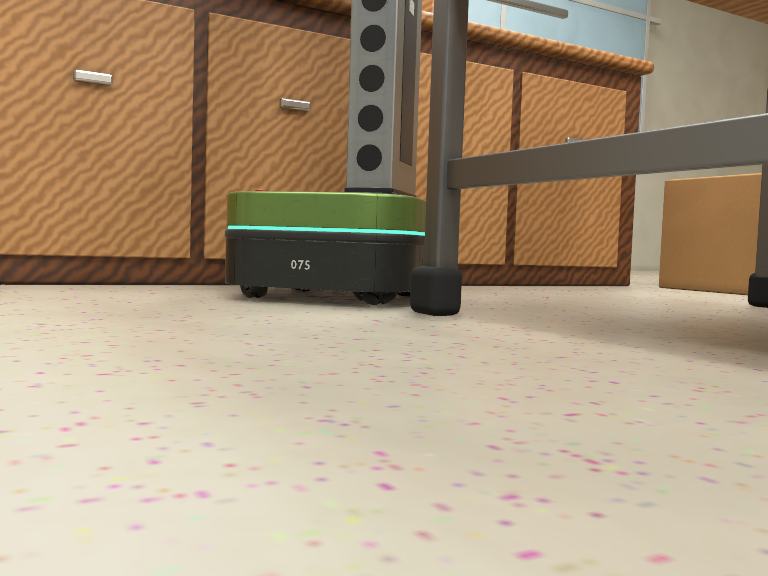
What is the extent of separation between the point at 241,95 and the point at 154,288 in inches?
25.27

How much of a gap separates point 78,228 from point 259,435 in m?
1.64

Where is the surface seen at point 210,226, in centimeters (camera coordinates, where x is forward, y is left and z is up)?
(215.4, 51.6, 18.3)

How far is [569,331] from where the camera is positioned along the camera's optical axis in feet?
4.23

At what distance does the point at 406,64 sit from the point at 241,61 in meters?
0.64

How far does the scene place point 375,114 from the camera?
170.4cm

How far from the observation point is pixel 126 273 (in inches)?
81.01

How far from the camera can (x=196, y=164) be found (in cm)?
213.3

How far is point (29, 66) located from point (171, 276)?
66.5cm

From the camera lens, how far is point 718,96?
619.9cm

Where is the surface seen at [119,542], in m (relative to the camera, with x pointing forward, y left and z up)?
(0.340, 0.124, -0.120)

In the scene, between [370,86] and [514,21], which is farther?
[514,21]

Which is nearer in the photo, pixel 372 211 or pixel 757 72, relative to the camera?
pixel 372 211

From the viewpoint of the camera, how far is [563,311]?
1.71m

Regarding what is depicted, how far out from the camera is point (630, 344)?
1.14 metres

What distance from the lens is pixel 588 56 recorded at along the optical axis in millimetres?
2790

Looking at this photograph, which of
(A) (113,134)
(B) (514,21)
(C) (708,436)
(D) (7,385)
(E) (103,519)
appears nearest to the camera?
(E) (103,519)

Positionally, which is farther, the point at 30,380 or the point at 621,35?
the point at 621,35

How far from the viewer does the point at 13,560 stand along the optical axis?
31.8 cm

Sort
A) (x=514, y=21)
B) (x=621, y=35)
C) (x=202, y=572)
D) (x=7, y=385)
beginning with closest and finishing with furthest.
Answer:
(x=202, y=572), (x=7, y=385), (x=514, y=21), (x=621, y=35)

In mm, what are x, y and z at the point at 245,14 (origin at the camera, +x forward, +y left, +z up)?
(2172, 416, 821)

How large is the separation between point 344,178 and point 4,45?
40.07 inches

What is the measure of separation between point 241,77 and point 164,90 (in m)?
0.23
